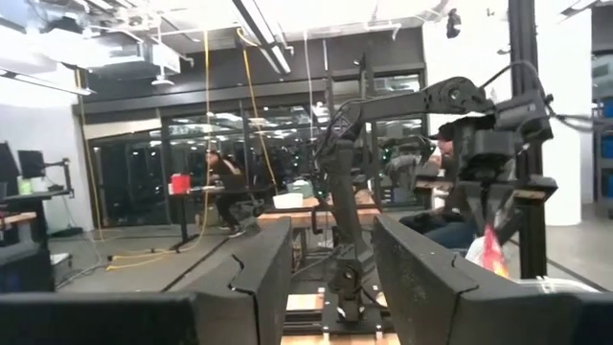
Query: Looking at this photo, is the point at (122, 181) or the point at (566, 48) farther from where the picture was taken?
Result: The point at (122, 181).
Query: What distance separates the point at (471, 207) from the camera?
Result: 42 centimetres.
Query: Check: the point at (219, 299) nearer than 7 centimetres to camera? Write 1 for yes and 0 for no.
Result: 1
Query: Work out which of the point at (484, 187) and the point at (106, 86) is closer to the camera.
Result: The point at (484, 187).
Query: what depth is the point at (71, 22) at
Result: 315 centimetres.
